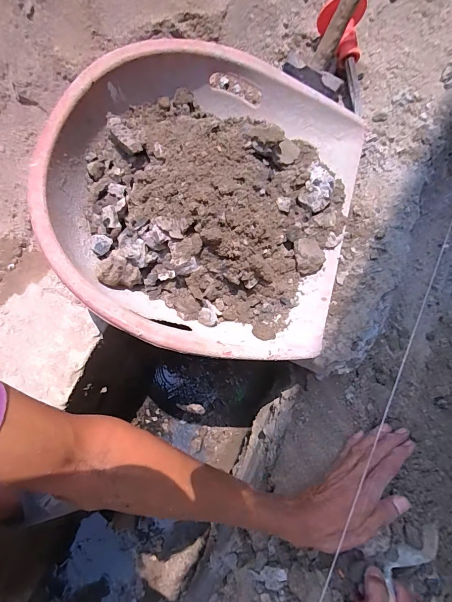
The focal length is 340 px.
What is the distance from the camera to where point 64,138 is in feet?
1.451

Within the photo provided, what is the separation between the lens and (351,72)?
585 mm

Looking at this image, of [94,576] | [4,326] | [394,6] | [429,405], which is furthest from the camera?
[94,576]

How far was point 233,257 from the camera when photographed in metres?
0.421

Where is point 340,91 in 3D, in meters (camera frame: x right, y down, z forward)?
(0.184, -0.343, 0.598)

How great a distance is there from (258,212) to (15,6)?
19.59 inches

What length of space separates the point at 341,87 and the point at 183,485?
2.106ft

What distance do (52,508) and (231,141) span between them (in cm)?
56.9

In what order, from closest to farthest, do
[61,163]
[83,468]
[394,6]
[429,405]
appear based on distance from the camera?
[83,468] < [61,163] < [429,405] < [394,6]

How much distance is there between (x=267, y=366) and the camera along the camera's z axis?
3.130 ft

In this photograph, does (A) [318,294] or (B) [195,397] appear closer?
(A) [318,294]

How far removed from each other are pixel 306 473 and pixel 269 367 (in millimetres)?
470

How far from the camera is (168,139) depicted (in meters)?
0.481

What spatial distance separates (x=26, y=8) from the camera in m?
0.517

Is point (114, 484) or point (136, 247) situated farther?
point (136, 247)

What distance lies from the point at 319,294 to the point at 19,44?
609mm

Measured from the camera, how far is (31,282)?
1.985ft

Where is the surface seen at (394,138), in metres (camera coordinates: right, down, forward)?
(0.257, -0.250, 0.566)

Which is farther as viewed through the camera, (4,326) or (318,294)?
(4,326)

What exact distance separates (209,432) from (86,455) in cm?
67.6

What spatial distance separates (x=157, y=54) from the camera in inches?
19.19

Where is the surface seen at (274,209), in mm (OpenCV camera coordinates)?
(62, -121, 469)

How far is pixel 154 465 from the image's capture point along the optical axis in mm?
300
